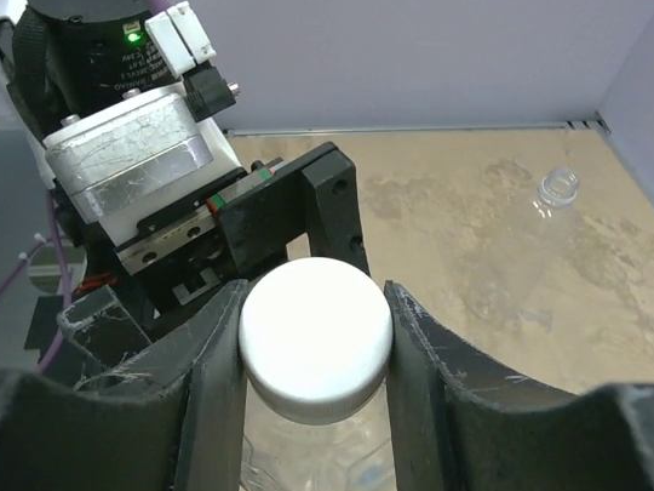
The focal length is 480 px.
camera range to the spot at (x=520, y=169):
0.733 metres
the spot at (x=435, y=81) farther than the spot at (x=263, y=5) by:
0.128 metres
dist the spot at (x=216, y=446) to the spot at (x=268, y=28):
0.673 metres
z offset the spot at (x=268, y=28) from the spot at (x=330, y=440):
0.199 metres
